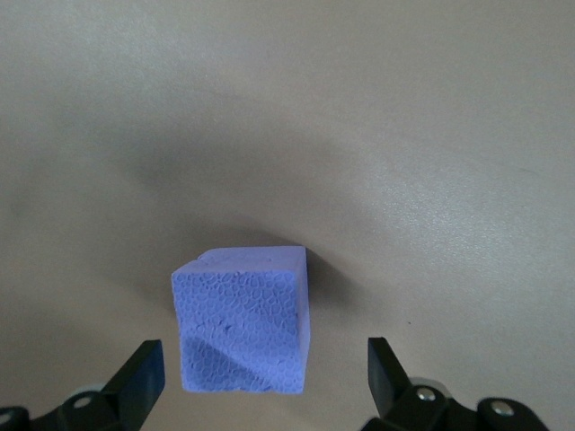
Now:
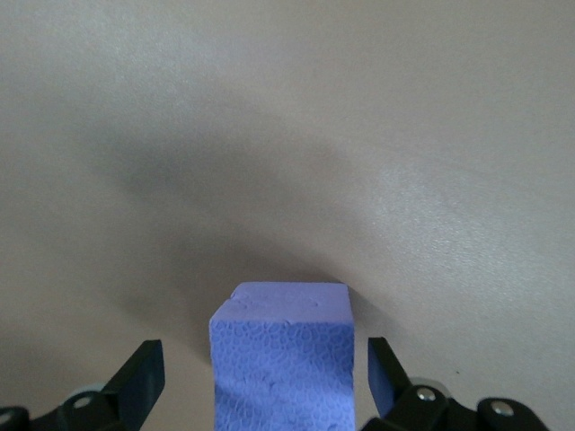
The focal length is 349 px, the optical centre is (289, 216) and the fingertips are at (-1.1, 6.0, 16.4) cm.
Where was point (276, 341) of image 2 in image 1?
[228, 289]
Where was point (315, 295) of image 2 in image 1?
[272, 254]
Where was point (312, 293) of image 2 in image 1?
[270, 253]
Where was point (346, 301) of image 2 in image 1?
[299, 258]
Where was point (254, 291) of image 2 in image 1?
[220, 253]
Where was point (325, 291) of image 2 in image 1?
[283, 251]
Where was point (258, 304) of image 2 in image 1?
[218, 262]
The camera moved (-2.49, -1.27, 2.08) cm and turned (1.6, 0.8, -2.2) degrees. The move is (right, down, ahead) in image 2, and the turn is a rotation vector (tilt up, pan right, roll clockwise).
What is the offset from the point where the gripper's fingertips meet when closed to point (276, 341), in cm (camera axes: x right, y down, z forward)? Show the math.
Match in image 1: (228, 289)
Lens distortion: small
Without the rotation = (228, 289) rotated by (-1.6, -0.8, 2.2) degrees = (220, 297)
Shift in x = 220 - 276 = -56 px
Pixels from centre = 220 - 289 = -69 px
Depth = (focal length * move right - pixels from centre * move ahead) / shift = (349 * (-2.49) - (-69) * 2.08) / (-56) = (-869.01 - (-143.52)) / (-56) = -725.49 / (-56) = 13.0 cm
Right of the camera = (x - centre x) * depth / focal length = (276 - 289) * 13.0 / 349 = -0.5 cm
Down from the camera = (y - centre y) * depth / focal length = (341 - 216) * 13.0 / 349 = 4.7 cm
Offset = (right, down, depth) - fingertips = (-0.5, 4.7, 13.0) - (-1.1, 6.0, 16.4) = (0.6, -1.3, -3.4) cm
Between the fingers? maybe
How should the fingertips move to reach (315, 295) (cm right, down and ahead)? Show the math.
Match in image 1: (272, 254)
Lens distortion: small
Without the rotation = (272, 254) rotated by (-1.6, -0.8, 2.2) degrees = (265, 263)
Shift in x = 265 - 315 = -50 px
Pixels from centre = 265 - 289 = -24 px
Depth = (focal length * move right - pixels from centre * move ahead) / shift = (349 * (-2.49) - (-24) * 2.08) / (-50) = (-869.01 - (-49.92)) / (-50) = -819.09 / (-50) = 16.4 cm
Right of the camera = (x - centre x) * depth / focal length = (315 - 289) * 16.4 / 349 = 1.2 cm
Down from the camera = (y - centre y) * depth / focal length = (295 - 216) * 16.4 / 349 = 3.7 cm
Offset = (right, down, depth) - fingertips = (1.2, 3.7, 16.4) - (-1.1, 6.0, 16.4) = (2.3, -2.3, 0.0) cm
Between the fingers? no
